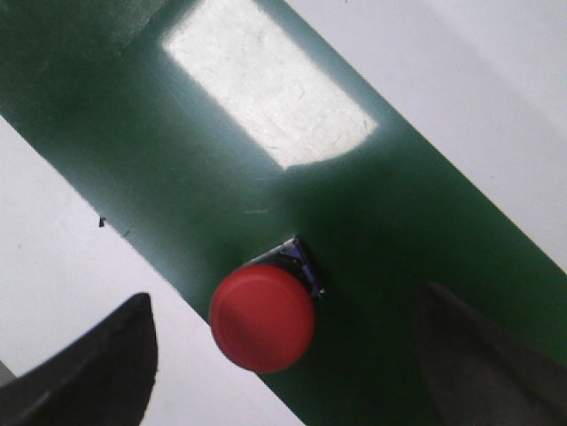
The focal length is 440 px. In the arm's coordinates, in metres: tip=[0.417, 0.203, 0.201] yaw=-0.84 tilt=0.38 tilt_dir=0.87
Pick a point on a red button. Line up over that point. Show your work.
Red button: pixel (262, 312)
Going straight down, the gripper lands at: (294, 308)
Gap right in the image ≈ -0.010 m
Gap up in the image ≈ -0.001 m
Image right, in the arm's axes = (cos(yaw), sin(yaw)) = (cos(-0.84), sin(-0.84)) = (0.667, -0.745)
Image up, in the arm's axes = (-sin(yaw), cos(yaw)) = (0.745, 0.667)
Move = gap right × image right + gap up × image up = -0.010 × (0.667, -0.745) + (-0.001) × (0.745, 0.667) = (-0.007, 0.007) m
New position = tip + move = (0.417, 0.203) + (-0.007, 0.007) = (0.410, 0.210) m
Length of the move = √((-0.007)² + 0.007²) = 0.010 m
Lined up before the move (within 0.02 m)? 0.010 < 0.02, so yes
